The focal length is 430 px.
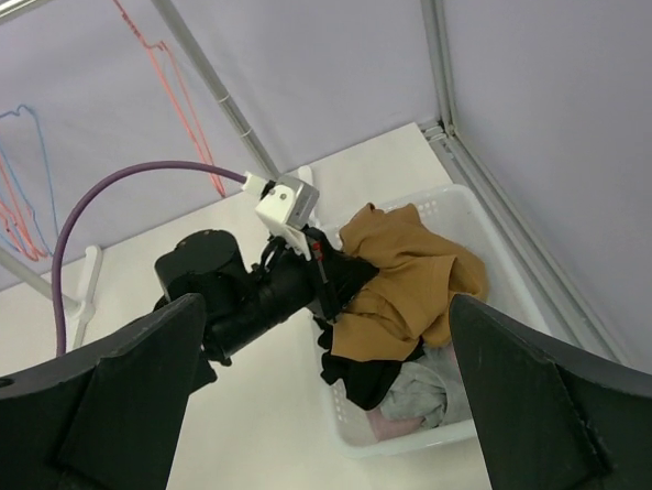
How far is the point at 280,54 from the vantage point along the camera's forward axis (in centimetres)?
79.1

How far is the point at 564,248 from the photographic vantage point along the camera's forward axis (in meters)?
0.629

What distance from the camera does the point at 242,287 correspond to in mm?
382

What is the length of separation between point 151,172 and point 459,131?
66.0 centimetres

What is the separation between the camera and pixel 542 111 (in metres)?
0.544

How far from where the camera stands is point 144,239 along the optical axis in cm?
100.9

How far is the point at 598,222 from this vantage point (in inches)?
19.95

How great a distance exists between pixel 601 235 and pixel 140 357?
558 millimetres

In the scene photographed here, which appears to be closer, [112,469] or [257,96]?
[112,469]

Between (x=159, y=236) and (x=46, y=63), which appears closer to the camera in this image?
(x=46, y=63)

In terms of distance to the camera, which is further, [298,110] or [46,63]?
[298,110]

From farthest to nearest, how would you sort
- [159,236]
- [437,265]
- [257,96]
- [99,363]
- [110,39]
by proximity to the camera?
[159,236]
[257,96]
[110,39]
[437,265]
[99,363]

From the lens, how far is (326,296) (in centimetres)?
43.3

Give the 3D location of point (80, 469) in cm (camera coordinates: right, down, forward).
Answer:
(-4.4, 4.0, 7.7)

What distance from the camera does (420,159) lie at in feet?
2.830

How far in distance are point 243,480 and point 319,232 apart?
0.380 m

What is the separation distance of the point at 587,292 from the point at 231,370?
21.68 inches

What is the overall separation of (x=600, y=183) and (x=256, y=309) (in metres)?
0.400

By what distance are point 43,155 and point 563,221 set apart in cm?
92.9

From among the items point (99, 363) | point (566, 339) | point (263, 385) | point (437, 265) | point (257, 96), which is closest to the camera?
point (99, 363)

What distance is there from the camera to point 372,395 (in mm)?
491

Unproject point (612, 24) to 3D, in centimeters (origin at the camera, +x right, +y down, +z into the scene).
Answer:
(25.0, -19.2, 36.9)

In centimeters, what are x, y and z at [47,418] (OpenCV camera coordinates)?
(-4.4, 2.8, 6.8)
